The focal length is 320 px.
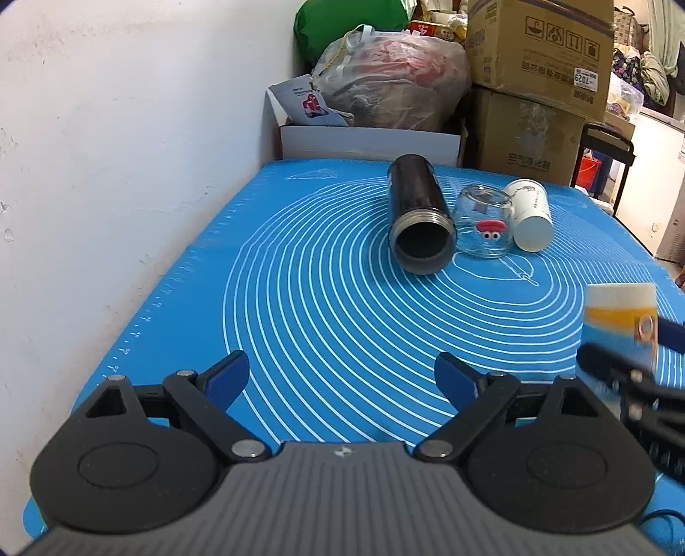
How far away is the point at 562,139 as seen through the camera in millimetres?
535

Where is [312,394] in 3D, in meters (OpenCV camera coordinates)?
(-0.020, 0.073, 0.192)

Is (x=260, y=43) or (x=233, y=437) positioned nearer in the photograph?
(x=233, y=437)

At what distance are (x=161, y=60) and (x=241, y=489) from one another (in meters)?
0.373

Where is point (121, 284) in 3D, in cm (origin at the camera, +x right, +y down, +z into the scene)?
(-20.8, 0.5, 24.4)

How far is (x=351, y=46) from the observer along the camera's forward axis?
0.564 metres

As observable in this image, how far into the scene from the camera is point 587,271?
30.1cm

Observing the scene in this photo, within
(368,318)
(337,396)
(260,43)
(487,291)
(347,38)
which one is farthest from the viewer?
(347,38)

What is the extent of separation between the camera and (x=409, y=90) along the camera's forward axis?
0.554 meters

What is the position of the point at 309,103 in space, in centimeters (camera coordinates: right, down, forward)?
(-6.4, -32.1, 52.1)

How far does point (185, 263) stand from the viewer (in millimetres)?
308

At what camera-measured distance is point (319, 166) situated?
0.559 metres

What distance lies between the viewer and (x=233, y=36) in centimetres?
36.5

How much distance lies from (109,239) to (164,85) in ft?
0.580

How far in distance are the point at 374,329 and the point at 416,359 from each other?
4.1 cm

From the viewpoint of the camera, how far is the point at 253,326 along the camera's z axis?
239 millimetres

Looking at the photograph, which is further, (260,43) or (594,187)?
(594,187)

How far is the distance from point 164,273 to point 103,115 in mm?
183

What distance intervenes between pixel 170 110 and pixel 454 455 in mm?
382

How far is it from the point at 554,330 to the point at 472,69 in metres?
0.662

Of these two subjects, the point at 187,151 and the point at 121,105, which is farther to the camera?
the point at 187,151

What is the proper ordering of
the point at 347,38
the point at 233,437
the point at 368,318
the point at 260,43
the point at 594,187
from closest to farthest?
the point at 233,437 < the point at 368,318 < the point at 260,43 < the point at 347,38 < the point at 594,187

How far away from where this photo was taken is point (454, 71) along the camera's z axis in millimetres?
564
